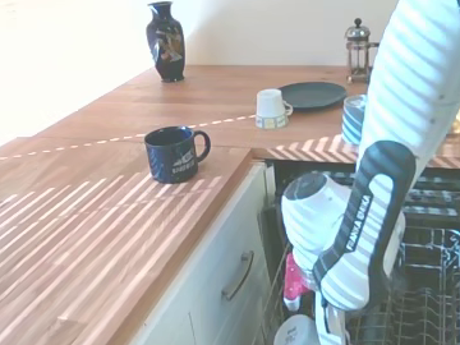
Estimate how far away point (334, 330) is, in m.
0.749
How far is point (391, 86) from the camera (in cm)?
60.3
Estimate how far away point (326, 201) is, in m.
0.725
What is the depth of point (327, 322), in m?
0.743
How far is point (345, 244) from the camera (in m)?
0.660
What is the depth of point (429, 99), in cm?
58.3
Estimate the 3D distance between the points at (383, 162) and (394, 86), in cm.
9.2
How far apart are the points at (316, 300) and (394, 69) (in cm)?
38.8
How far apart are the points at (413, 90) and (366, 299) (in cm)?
28.3
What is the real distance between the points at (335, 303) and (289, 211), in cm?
16.4
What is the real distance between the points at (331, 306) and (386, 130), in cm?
31.3
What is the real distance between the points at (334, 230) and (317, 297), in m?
0.119
